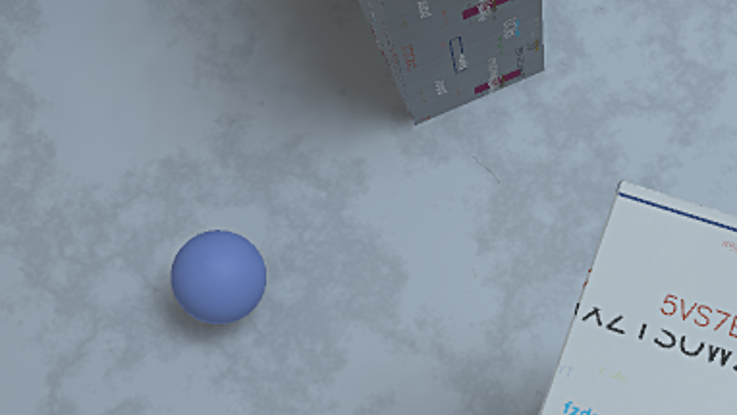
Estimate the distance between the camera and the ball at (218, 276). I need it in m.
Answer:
I'd say 0.565 meters.
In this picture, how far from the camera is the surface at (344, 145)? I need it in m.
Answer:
Estimated at 0.619 meters.
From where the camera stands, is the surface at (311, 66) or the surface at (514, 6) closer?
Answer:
It's the surface at (514, 6).
